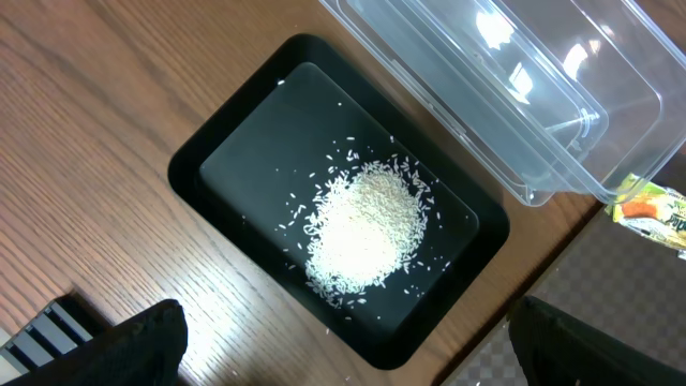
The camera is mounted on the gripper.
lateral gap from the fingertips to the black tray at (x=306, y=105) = left 3.9 cm
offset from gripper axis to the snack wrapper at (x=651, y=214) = right 31.9 cm, then down 10.6 cm
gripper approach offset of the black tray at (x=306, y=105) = 28.1 cm
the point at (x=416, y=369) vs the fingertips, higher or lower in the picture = lower
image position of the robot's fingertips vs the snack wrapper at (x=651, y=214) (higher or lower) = lower
